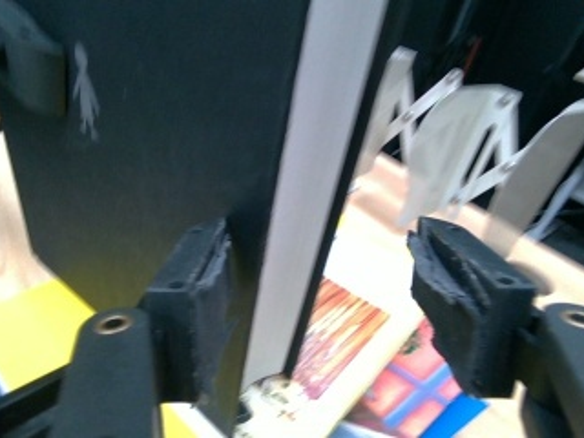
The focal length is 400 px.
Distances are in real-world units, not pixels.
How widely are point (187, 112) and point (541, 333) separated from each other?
0.097 metres

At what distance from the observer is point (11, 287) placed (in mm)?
258

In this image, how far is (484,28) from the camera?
1.781 meters

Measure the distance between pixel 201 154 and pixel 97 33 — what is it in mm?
50

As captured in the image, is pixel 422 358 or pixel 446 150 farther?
pixel 446 150

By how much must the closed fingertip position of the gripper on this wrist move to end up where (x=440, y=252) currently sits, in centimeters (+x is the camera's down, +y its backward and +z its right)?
(-0.1, 2.6, 2.5)

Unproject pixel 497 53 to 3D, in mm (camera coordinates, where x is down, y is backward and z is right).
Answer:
(-709, -1698, 881)

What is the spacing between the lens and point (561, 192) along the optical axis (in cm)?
173.2

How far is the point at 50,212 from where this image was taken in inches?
7.37

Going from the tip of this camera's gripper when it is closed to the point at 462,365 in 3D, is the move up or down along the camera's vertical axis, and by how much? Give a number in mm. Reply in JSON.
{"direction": "down", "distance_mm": 19}

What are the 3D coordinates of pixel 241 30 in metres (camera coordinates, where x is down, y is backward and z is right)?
(-0.044, -0.093, -0.012)

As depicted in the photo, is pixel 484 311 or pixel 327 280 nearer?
pixel 484 311

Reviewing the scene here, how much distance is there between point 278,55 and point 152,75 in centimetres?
4.4

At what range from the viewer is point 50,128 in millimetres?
157

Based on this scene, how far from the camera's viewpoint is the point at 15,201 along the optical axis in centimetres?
32.8

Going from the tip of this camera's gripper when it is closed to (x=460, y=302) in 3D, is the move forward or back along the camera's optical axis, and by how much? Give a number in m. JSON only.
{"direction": "back", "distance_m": 0.039}

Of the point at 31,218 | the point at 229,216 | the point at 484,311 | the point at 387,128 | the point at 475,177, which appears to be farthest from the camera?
the point at 387,128

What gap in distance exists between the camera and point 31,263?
10.94 inches

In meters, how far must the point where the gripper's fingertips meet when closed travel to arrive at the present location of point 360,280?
0.150

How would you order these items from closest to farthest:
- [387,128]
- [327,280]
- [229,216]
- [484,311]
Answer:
[484,311] → [229,216] → [327,280] → [387,128]

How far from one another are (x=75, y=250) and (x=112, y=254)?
33 mm

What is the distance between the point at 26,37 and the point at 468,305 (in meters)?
0.149

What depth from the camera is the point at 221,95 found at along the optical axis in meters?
0.102

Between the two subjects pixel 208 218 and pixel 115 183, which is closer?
pixel 208 218

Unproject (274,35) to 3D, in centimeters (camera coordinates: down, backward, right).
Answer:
(-4.1, -8.8, -0.4)

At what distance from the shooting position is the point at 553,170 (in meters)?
0.296

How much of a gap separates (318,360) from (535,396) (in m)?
0.142
